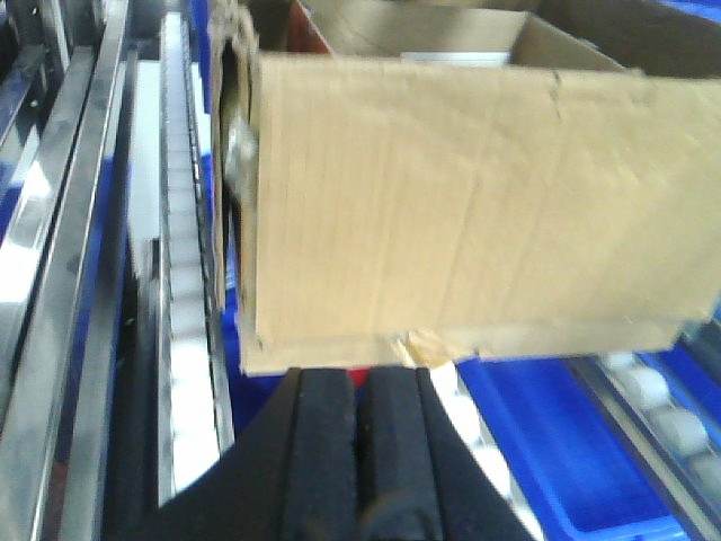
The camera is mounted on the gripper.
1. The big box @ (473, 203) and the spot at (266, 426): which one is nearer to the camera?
Of the big box @ (473, 203) and the spot at (266, 426), the camera is closer to the spot at (266, 426).
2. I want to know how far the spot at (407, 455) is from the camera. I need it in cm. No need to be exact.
In this image, the depth of the spot at (407, 455) is roughly 8 cm.
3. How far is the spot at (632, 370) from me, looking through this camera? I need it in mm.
The distance between the lens and the spot at (632, 370) is 391 mm.
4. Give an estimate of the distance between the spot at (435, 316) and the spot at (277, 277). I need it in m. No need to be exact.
The segment joining the spot at (435, 316) and the spot at (277, 277) has a length of 0.10 m.
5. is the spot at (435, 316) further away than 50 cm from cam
No.
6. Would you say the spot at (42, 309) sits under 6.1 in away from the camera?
No.
